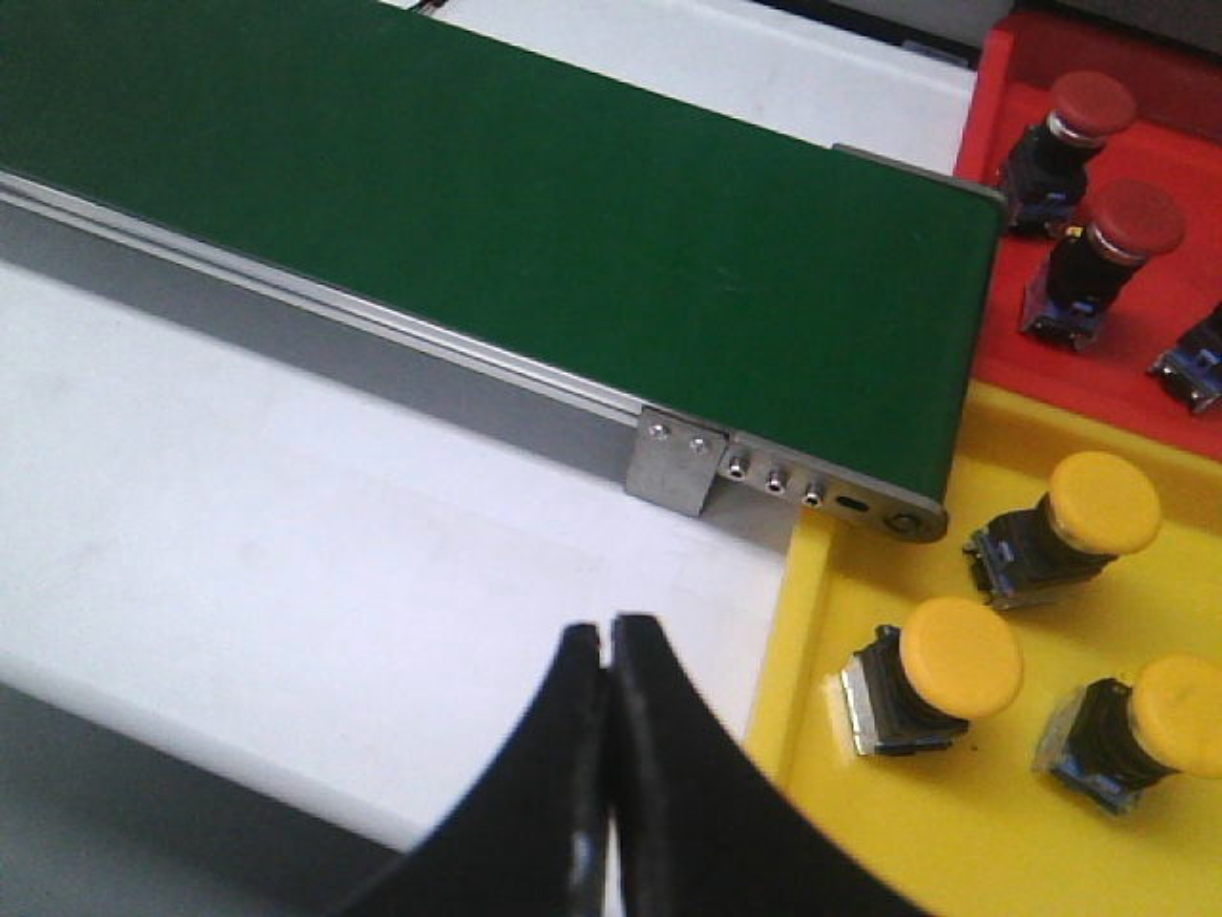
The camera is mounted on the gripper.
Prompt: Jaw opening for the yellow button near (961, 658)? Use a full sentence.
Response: The yellow button near (961, 658) has a width of 36 millimeters.

